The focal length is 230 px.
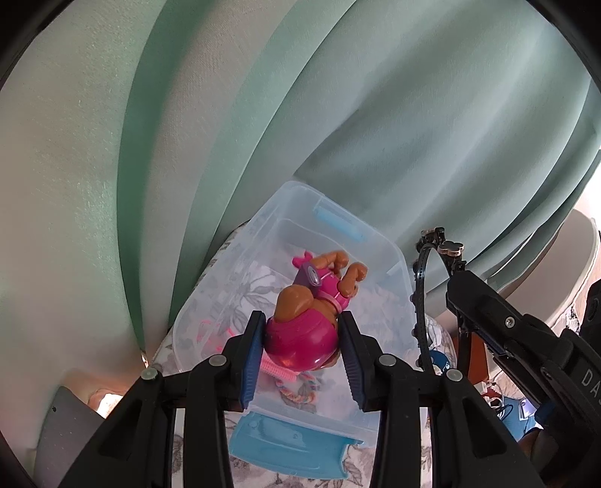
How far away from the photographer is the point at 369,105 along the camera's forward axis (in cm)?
29.8

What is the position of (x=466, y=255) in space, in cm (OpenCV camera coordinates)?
(37.1, -0.4, 42.0)

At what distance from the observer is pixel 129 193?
0.16 meters

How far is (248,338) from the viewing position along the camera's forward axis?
9.0 centimetres

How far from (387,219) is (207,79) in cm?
39.4

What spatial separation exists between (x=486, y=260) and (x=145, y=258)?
653 millimetres

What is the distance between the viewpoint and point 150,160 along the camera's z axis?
0.15m

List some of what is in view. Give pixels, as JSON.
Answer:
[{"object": "green curtain", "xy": [225, 113]}, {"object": "clear plastic container", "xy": [391, 263]}]

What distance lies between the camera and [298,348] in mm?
95

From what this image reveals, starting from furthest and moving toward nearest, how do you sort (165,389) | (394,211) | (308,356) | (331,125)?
(394,211) → (331,125) → (308,356) → (165,389)

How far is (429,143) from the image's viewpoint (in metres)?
0.31

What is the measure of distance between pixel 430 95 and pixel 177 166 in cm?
36.4

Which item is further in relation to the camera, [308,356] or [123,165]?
[123,165]

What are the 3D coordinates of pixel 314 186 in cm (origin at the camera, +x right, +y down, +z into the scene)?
(2.5, -13.2, 41.2)

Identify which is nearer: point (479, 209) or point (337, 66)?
point (337, 66)

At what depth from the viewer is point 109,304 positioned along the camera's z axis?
19.0cm

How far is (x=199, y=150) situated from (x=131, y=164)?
0.217 feet

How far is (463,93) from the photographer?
23.1 centimetres
